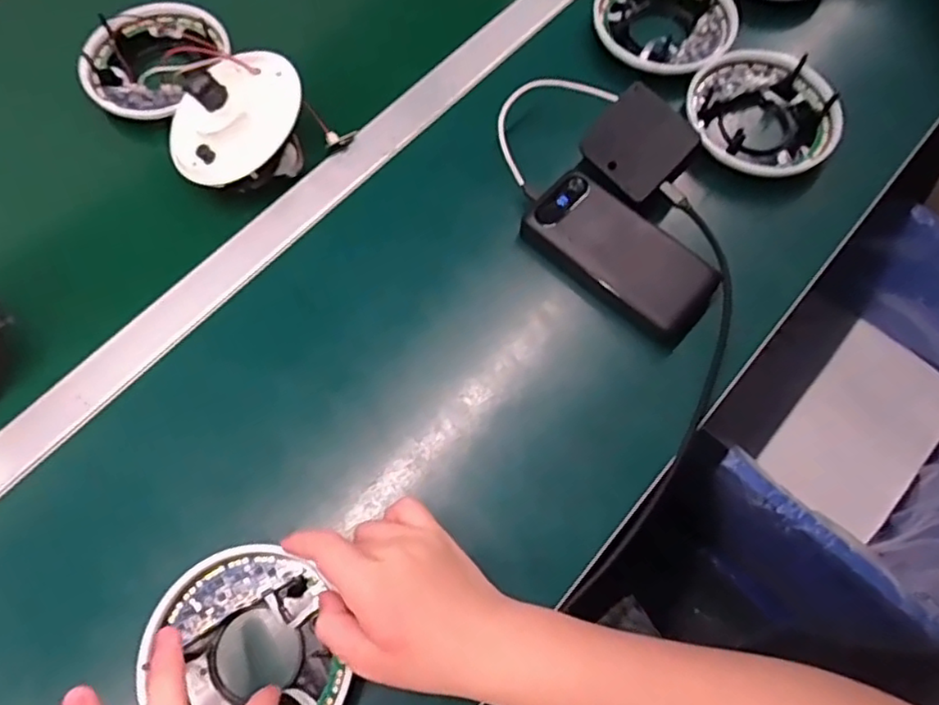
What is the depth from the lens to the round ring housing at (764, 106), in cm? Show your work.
Edges: (685, 113), (843, 113)
Actual size across the line of sight ≈ 14.6 cm
Size in pixels = 843 - 685 = 158 px
Focal length ≈ 640 px
Depth = focal length * actual size / size in pixels = 640 * 14.6 / 158 = 59.1 cm
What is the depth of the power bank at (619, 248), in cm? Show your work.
Edges: (541, 196), (701, 316)
Actual size across the line of sight ≈ 16.7 cm
Size in pixels = sqrt((701 - 541)^2 + (316 - 196)^2) = 200 px
Depth = focal length * actual size / size in pixels = 640 * 16.7 / 200 = 53.4 cm
